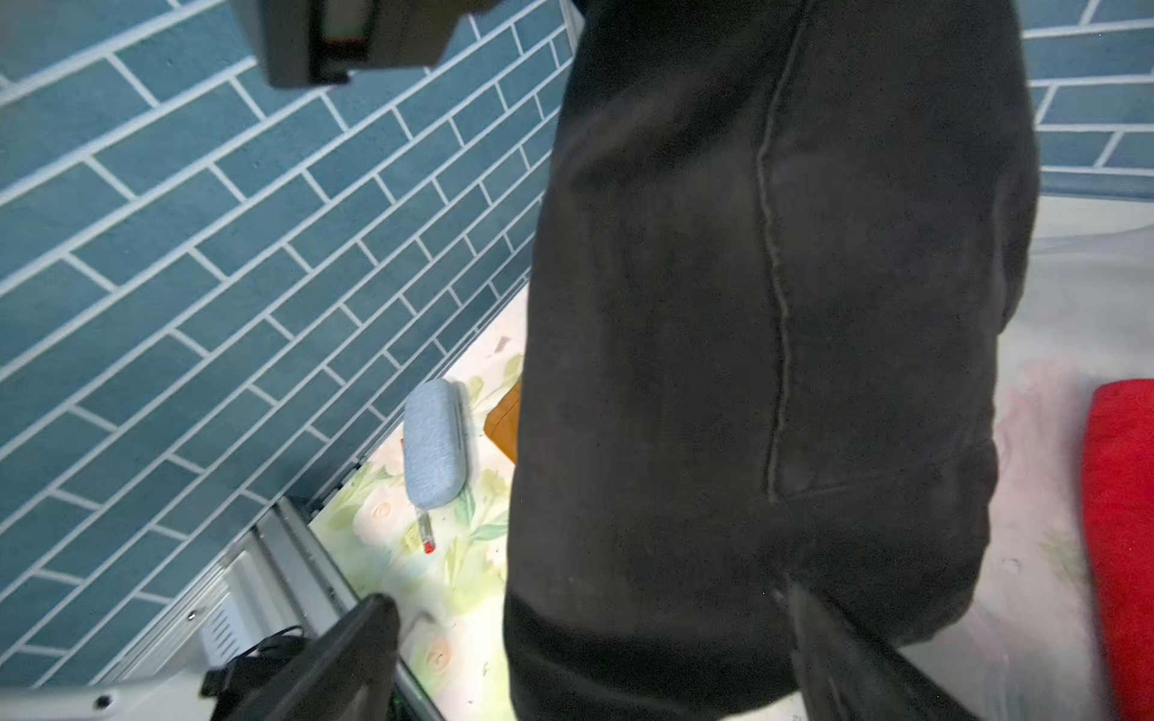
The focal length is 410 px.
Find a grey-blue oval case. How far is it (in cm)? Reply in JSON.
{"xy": [433, 449], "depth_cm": 43.6}
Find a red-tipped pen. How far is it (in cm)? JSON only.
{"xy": [424, 530], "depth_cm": 41.8}
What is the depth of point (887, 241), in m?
0.087
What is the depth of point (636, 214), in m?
0.085
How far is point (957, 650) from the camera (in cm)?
25.4
